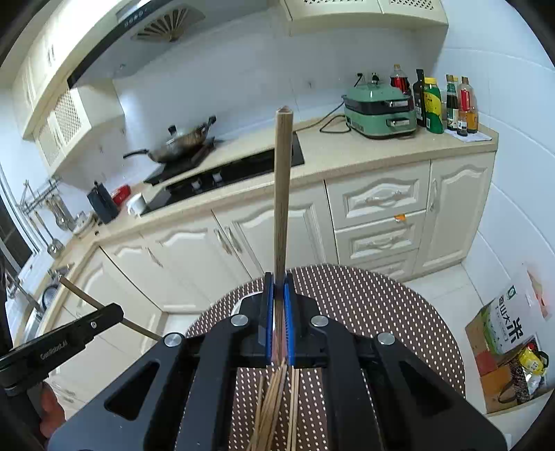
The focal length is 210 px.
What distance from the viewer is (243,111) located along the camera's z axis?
1033 mm

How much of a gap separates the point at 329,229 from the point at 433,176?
0.459 meters

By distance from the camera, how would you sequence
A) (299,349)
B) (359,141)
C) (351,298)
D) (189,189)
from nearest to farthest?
(299,349)
(351,298)
(359,141)
(189,189)

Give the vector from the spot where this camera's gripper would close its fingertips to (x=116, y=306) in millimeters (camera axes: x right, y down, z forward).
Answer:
(-147, 36, 14)

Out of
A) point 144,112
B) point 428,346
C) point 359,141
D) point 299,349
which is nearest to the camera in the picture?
point 299,349

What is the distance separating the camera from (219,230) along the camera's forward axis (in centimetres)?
79.9

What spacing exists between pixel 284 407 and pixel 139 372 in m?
0.323

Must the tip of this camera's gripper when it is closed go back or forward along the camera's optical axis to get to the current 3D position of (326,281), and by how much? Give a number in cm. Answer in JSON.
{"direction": "forward", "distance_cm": 30.0}

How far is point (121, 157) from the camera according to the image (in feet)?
3.819

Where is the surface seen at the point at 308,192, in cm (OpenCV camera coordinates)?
(10.4, -11.1, 68.9)

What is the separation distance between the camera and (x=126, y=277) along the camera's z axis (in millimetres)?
1053

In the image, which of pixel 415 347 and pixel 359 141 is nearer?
pixel 415 347

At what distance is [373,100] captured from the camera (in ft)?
2.018

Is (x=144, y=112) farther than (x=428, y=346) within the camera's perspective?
Yes

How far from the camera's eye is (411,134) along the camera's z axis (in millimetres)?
681

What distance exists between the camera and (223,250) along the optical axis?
87.0 cm

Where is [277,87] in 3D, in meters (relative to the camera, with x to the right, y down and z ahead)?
(0.004, -0.718, 0.946)

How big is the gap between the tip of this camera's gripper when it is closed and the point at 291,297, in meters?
0.031

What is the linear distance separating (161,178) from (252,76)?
68.5 cm

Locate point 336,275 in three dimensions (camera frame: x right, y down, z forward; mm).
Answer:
(127, 104, 434)

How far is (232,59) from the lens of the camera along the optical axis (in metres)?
0.839

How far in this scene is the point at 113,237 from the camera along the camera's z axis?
0.849m

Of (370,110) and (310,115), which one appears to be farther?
(310,115)

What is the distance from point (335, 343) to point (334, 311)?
339 millimetres

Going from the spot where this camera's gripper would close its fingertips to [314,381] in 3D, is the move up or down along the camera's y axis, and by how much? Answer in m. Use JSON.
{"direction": "down", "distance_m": 0.215}

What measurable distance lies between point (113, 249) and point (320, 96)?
1.380 m
